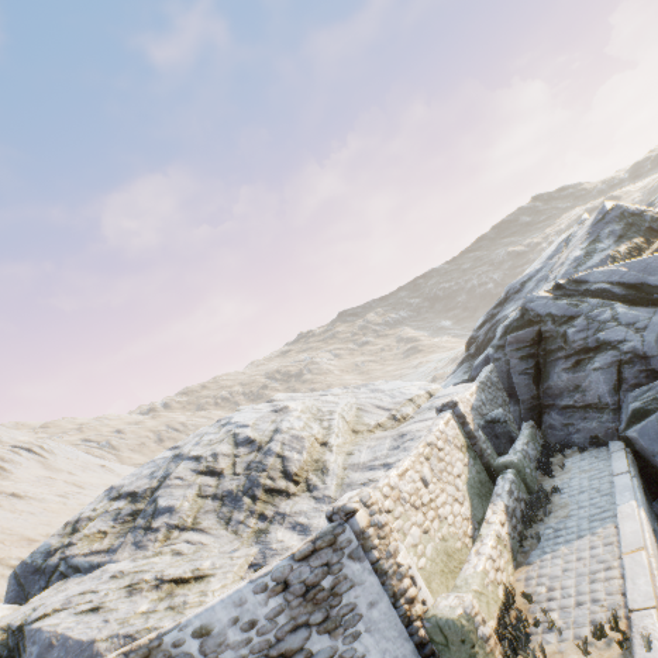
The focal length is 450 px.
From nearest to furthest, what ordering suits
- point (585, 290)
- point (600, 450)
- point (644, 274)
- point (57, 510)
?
point (600, 450) → point (644, 274) → point (585, 290) → point (57, 510)

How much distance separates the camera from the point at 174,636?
22.0 ft

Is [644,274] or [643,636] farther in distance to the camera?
[644,274]

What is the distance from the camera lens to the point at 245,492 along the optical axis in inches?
554

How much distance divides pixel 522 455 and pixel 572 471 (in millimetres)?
1349

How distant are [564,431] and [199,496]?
12019 millimetres

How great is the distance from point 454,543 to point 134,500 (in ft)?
41.6

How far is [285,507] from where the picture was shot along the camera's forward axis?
43.0 feet

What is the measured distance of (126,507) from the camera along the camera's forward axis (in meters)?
16.5

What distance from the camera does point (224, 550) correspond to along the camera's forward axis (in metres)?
12.0

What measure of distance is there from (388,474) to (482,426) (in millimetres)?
5805

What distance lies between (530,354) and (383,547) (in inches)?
398

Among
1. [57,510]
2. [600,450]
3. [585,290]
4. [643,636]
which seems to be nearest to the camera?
[643,636]

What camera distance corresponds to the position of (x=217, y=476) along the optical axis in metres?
15.7

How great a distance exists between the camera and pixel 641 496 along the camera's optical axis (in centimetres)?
868

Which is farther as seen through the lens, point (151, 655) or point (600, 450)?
point (600, 450)

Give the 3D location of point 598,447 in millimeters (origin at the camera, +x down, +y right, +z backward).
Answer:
(3381, 7642, -11838)

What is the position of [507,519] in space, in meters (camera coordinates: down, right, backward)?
(4.27, 4.00, -9.35)

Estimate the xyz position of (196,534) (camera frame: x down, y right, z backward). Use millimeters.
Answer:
(6031, -3798, -12992)

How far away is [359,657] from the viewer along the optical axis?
661 centimetres

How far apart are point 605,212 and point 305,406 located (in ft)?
52.2

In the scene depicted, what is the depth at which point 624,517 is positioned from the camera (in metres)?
7.81

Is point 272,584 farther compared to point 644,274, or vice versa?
point 644,274
